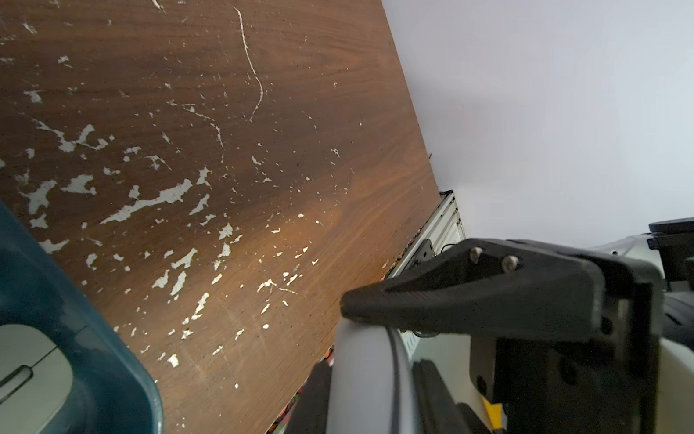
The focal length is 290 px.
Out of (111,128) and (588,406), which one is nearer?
(588,406)

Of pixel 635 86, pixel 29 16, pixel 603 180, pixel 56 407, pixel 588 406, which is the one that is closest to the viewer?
pixel 588 406

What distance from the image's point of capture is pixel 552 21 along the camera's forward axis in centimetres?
53.2

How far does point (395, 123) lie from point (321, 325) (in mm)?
397

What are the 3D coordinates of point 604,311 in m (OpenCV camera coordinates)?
(0.085, 0.029, 0.092)

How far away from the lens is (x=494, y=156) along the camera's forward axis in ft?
2.210

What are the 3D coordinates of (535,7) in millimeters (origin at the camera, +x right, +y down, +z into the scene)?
(364, -377, 536)

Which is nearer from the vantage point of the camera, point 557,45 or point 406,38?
point 557,45

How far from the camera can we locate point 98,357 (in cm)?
17.0

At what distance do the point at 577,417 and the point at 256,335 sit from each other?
0.260 meters

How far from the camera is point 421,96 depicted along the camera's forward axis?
0.687 metres

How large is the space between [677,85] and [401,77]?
506 millimetres

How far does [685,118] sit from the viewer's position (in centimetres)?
50.2

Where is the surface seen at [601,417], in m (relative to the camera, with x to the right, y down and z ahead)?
(0.078, 0.057, 0.086)

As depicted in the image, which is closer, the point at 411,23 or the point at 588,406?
the point at 588,406

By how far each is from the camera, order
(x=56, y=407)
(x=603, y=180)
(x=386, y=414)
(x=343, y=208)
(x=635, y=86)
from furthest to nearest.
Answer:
(x=603, y=180), (x=635, y=86), (x=343, y=208), (x=56, y=407), (x=386, y=414)

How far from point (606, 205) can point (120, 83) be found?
844mm

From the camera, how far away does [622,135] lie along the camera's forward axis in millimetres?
553

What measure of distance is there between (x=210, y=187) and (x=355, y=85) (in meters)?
0.312

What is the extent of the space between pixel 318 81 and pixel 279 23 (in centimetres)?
8.0

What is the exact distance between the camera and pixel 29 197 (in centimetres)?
19.2

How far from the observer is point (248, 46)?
1.094ft

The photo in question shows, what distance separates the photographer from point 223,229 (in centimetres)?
28.2
